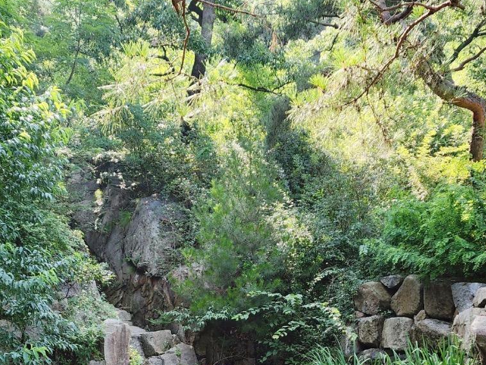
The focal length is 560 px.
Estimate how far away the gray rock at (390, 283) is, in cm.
790.2
